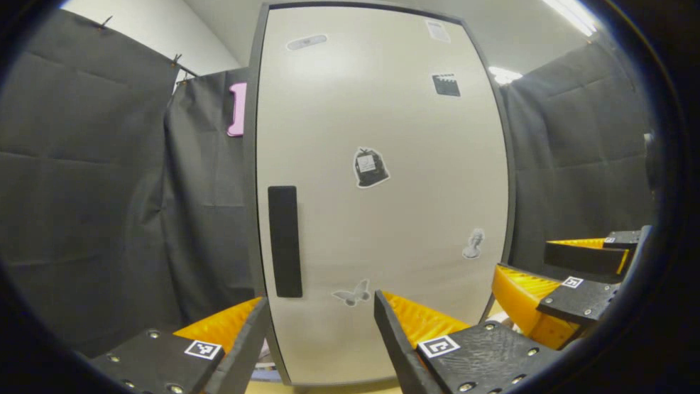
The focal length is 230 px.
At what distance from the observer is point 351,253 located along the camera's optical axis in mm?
269

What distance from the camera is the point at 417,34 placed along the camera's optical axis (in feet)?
0.892

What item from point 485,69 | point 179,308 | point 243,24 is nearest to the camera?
point 485,69

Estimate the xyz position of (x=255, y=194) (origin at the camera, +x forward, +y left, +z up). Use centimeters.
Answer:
(25.4, 11.3, 0.3)

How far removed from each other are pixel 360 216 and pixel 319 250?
0.067 m

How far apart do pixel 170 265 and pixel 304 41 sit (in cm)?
108.4

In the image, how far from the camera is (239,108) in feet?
3.029

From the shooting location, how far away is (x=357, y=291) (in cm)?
27.3

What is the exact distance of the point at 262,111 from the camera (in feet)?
0.819

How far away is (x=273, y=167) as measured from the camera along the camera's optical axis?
25.4 cm

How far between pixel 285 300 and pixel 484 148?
1.202 ft

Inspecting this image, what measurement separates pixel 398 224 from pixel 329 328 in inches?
7.58

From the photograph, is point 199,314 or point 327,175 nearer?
point 327,175

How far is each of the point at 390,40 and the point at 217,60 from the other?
242.7 cm

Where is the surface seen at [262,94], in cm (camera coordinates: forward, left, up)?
(24.8, 11.0, 14.9)

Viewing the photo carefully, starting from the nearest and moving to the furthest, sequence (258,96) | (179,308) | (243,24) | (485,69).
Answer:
1. (258,96)
2. (485,69)
3. (179,308)
4. (243,24)

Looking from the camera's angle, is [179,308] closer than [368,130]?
No

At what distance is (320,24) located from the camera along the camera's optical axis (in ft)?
0.830

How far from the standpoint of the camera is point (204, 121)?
882 millimetres

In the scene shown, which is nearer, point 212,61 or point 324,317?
point 324,317

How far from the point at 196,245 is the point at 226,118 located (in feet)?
2.287

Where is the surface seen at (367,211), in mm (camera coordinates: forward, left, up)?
(268, -21, -20)

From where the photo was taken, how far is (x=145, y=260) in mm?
621
